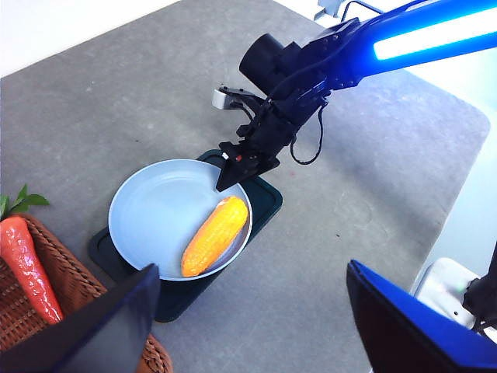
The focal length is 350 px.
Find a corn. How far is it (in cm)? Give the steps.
Position in the image: (217, 235)
Edges: (184, 276), (242, 200)
Size in pixels = √((242 - 184)² + (276 - 200)²) = 96 px
True size ≈ 13.6 cm
Distance = focal length · true size / size in pixels = 350 · 13.6 / 96 = 49.6 cm
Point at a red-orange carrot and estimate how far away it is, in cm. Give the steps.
Position in the image: (27, 264)
Edges: (6, 220), (45, 320)
Size in pixels = √((45 - 6)² + (320 - 220)²) = 107 px
True size ≈ 12.3 cm
Distance = focal length · true size / size in pixels = 350 · 12.3 / 107 = 40.2 cm
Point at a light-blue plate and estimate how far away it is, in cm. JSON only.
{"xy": [155, 209], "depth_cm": 53.9}
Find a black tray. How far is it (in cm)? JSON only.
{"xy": [269, 198], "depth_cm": 58.3}
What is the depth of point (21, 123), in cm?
60.5
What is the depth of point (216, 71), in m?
0.767
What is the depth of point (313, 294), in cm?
49.8
